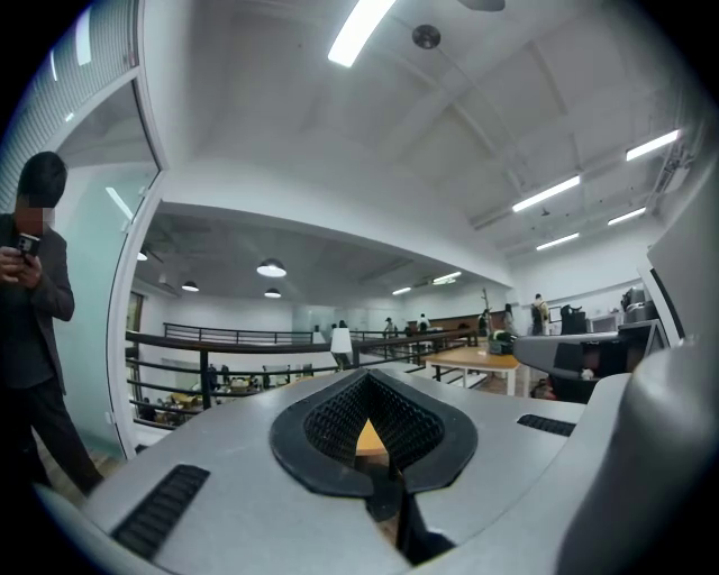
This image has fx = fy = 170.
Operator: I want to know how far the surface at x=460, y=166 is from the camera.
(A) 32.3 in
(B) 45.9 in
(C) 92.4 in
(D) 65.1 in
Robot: C
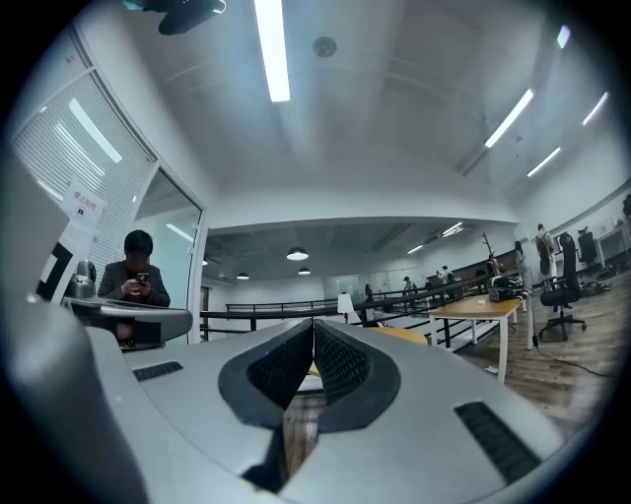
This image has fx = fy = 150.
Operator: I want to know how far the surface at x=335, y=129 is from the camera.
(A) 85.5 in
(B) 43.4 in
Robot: A
